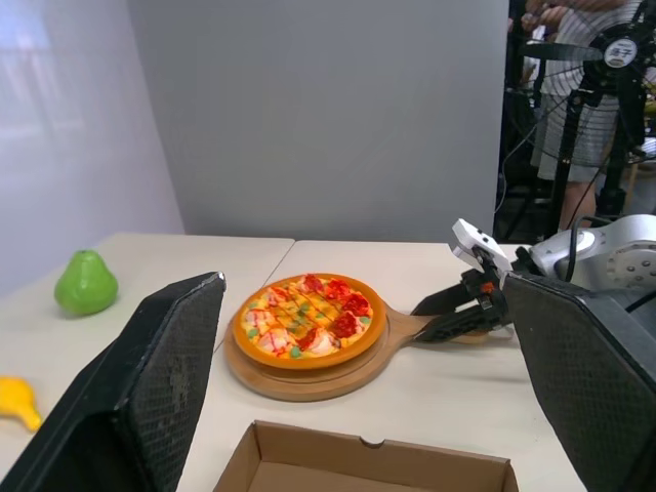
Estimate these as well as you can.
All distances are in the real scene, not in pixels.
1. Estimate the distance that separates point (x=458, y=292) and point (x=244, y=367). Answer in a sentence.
A string stretched from point (x=458, y=292) to point (x=244, y=367) would measure 0.235 metres.
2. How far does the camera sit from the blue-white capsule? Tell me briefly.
I can't spot any blue-white capsule.
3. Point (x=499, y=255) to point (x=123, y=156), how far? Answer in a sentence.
The segment joining point (x=499, y=255) and point (x=123, y=156) has a length of 0.764 metres.
